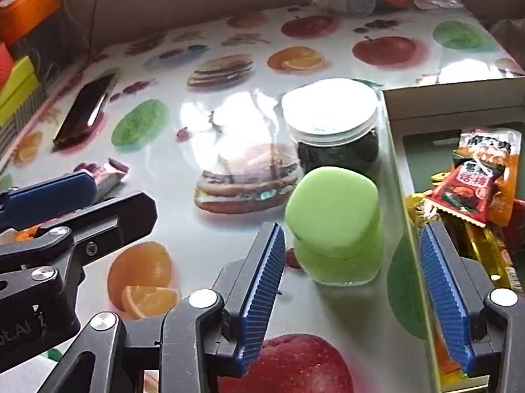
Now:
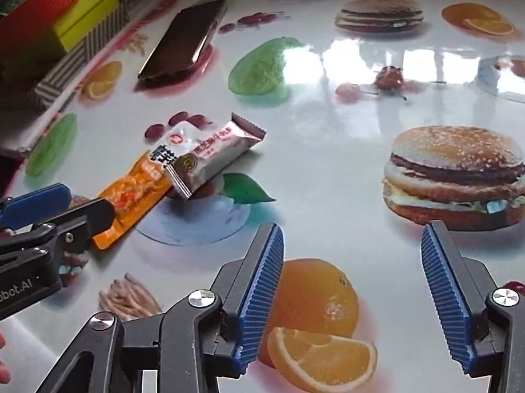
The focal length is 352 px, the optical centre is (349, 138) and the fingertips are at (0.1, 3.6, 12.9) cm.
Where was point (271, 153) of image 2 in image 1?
[133, 182]
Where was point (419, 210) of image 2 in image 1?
[213, 204]
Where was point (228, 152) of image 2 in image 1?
[105, 184]
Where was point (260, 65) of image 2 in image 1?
[132, 122]
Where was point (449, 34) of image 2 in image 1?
[267, 77]
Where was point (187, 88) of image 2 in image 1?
[86, 146]
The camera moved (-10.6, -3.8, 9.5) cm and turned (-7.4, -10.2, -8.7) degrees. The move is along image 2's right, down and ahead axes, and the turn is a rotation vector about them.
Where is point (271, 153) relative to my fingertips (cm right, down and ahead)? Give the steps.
Match in image 1: (133, 182)
Lens distortion: too large to triangulate
Estimated depth ≈ 24.4 cm
Right of the camera = (x − centre x) × depth ÷ focal length = (271 − 349) × 24.4 ÷ 352 = -5.4 cm
Down from the camera = (y − centre y) × depth ÷ focal length = (153 − 138) × 24.4 ÷ 352 = 1.0 cm
From the fingertips = (right, down, depth) − fingertips = (-5.4, 1.0, 24.4) − (0.1, 3.6, 12.9) = (-5.5, -2.6, 11.5) cm
Would closing now pinch that exact spot? no
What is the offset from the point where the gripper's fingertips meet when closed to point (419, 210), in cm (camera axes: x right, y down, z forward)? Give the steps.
Match in image 1: (213, 204)
Lens distortion: too large to triangulate
Estimated depth ≈ 19.9 cm
Right of the camera = (x − centre x) × depth ÷ focal length = (419 − 349) × 19.9 ÷ 352 = 4.0 cm
Down from the camera = (y − centre y) × depth ÷ focal length = (210 − 138) × 19.9 ÷ 352 = 4.1 cm
From the fingertips = (right, down, depth) − fingertips = (4.0, 4.1, 19.9) − (0.1, 3.6, 12.9) = (3.9, 0.5, 7.0) cm
Would closing now pinch that exact spot? no
